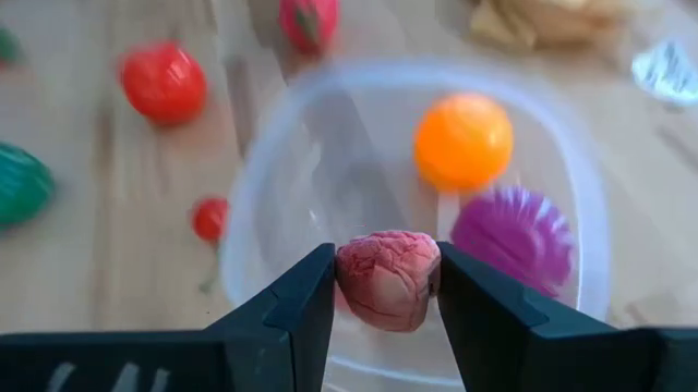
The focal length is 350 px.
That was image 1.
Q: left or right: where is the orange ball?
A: right
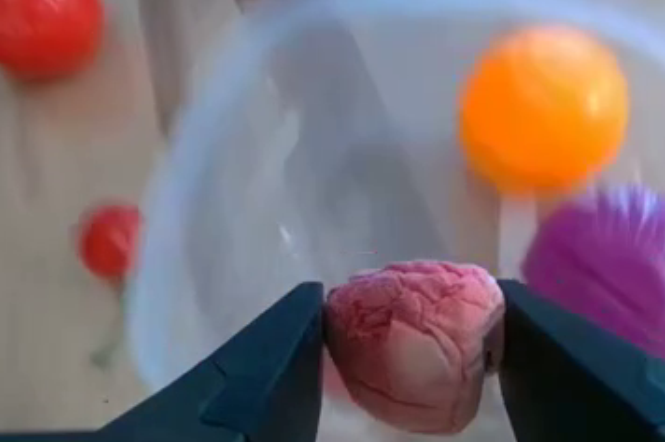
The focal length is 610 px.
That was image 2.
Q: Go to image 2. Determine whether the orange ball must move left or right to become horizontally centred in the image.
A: left
